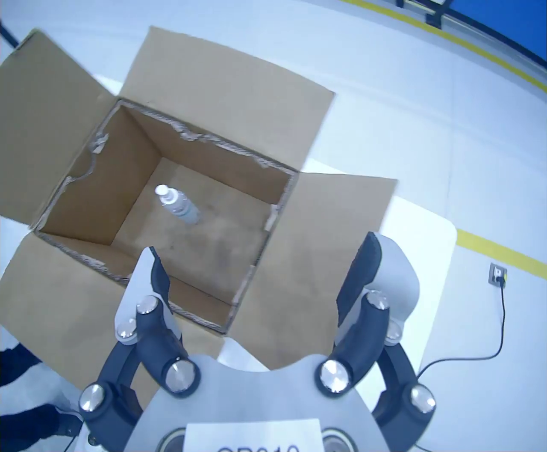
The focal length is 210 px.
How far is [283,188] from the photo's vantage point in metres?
0.337

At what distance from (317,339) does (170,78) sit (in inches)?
15.18

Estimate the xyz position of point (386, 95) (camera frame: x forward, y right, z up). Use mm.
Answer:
(1260, 757, 819)

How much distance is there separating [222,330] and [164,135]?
31.6 cm

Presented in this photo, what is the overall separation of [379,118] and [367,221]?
134.1 cm

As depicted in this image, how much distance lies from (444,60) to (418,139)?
29.83 inches

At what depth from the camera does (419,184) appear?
1.150 m

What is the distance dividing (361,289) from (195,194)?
40.4cm

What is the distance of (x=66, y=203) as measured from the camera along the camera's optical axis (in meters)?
0.287

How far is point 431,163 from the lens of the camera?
3.849 feet

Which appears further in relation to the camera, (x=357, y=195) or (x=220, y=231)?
(x=220, y=231)

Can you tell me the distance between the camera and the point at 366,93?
126.3 cm

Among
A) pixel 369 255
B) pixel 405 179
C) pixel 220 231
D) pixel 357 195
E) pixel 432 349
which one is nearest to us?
pixel 369 255

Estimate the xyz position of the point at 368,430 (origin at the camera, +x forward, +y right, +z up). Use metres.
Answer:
(0.049, 0.026, -0.053)

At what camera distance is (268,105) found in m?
0.284

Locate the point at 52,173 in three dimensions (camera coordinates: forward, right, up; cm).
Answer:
(26.2, -29.2, 6.8)

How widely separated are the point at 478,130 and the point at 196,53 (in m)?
1.780

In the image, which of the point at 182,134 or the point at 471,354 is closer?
the point at 182,134

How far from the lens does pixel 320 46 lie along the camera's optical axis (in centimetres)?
133.7

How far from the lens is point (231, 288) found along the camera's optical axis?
393 mm

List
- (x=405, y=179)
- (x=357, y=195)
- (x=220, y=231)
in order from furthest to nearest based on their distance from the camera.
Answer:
(x=405, y=179), (x=220, y=231), (x=357, y=195)

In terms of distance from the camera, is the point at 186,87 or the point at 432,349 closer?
the point at 186,87

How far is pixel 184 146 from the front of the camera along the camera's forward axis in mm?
350
